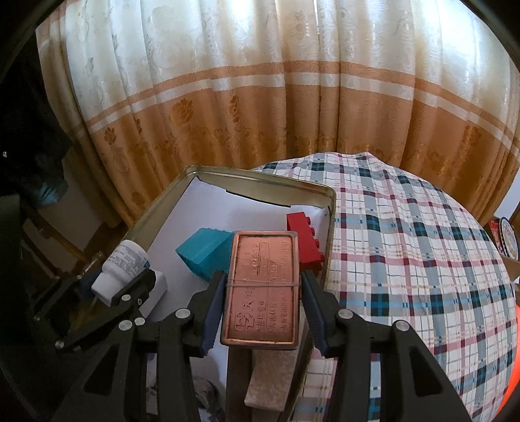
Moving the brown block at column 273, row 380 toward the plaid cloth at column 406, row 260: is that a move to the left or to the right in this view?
right
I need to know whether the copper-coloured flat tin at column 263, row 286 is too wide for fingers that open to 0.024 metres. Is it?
yes
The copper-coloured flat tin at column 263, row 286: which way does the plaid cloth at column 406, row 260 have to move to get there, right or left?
left
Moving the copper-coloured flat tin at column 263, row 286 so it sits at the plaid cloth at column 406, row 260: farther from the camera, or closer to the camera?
farther
